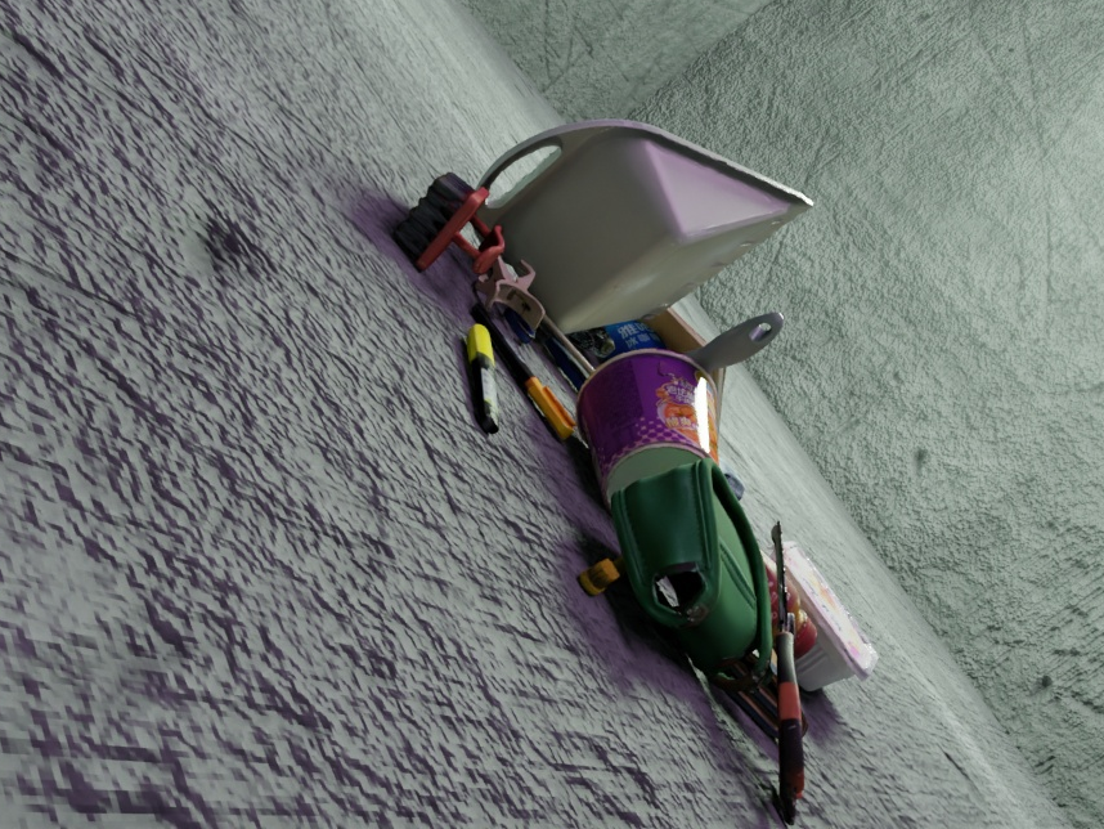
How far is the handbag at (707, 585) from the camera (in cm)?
73.8
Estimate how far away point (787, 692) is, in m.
0.769
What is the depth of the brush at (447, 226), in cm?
88.3
